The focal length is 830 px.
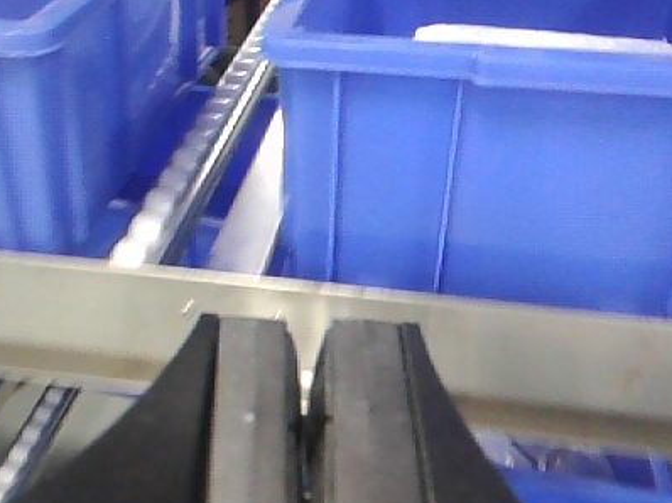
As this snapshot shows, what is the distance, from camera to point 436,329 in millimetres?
501

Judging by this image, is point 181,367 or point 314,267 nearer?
point 181,367

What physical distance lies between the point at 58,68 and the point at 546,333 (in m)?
0.324

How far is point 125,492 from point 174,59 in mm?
679

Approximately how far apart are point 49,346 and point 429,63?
0.310 metres

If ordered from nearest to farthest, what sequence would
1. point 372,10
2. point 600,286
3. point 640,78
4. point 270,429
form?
point 270,429 → point 640,78 → point 600,286 → point 372,10

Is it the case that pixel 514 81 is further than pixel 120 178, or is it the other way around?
pixel 120 178

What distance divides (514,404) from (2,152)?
0.346 m

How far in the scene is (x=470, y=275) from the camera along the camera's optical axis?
0.516 m

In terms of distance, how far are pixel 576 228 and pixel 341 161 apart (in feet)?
0.458

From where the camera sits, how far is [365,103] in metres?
0.454

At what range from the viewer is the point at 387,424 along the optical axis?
9.8 centimetres

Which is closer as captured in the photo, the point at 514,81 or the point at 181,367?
the point at 181,367

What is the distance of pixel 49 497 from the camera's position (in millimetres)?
74

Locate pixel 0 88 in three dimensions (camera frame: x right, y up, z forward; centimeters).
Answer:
(-19.0, 9.2, 45.9)

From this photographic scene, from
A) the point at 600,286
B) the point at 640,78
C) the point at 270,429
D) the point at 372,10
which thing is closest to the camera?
the point at 270,429

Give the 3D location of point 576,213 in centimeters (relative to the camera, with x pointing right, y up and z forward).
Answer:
(13.6, 2.2, 48.3)

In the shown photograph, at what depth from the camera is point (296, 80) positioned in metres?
0.450

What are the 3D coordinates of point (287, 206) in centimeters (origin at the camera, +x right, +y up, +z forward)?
(-2.9, 2.7, 50.8)

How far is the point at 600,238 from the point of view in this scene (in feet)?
1.615

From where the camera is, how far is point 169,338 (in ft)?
1.731

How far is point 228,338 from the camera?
0.113m
